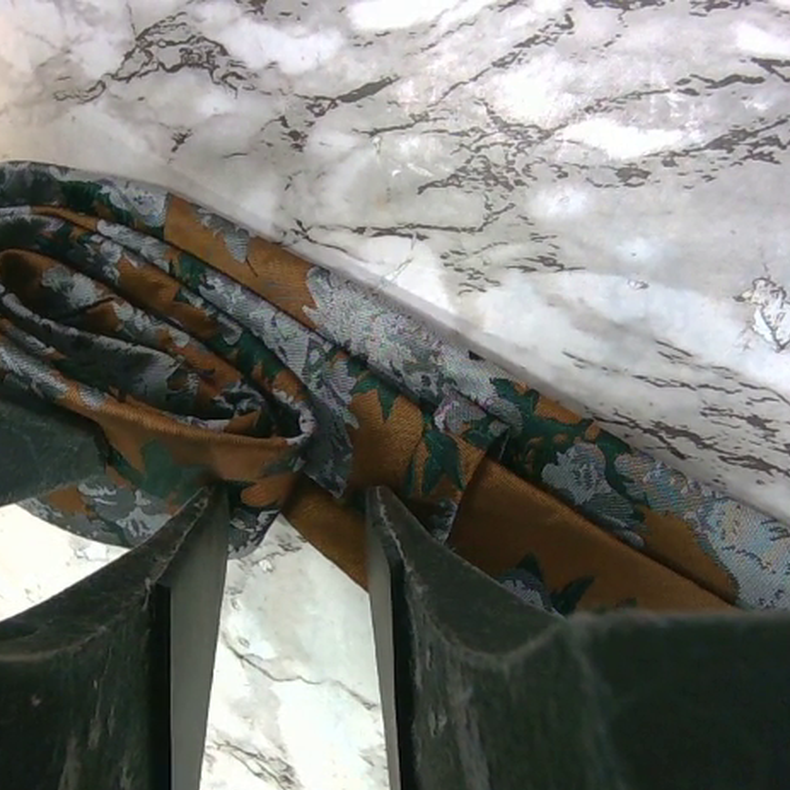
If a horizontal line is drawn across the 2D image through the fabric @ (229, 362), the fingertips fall below it.
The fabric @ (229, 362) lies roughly 1.4 inches from the fingertips.
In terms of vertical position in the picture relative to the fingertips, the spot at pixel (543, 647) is further down.
